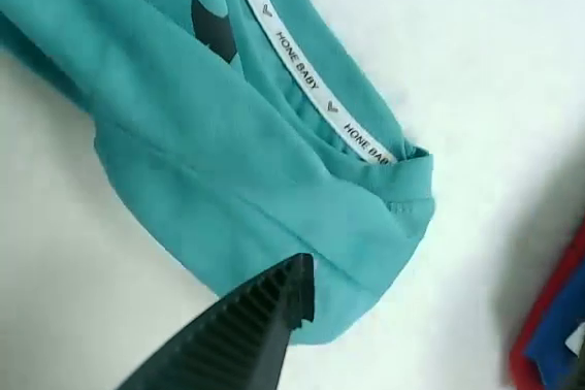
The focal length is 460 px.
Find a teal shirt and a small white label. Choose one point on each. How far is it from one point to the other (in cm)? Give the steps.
Teal shirt: pixel (217, 149), depth ≈ 18.9 cm
Small white label: pixel (331, 109), depth ≈ 20.6 cm
Gap across the image ≈ 5.0 cm
Depth gap = 20.6 − 18.9 = 1.7 cm
Distance = √(gap across the image² + depth gap²) = √(5.0² + 1.7²) = 5.3 cm
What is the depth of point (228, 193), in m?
0.194
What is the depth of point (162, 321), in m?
0.199
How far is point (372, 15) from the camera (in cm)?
20.8
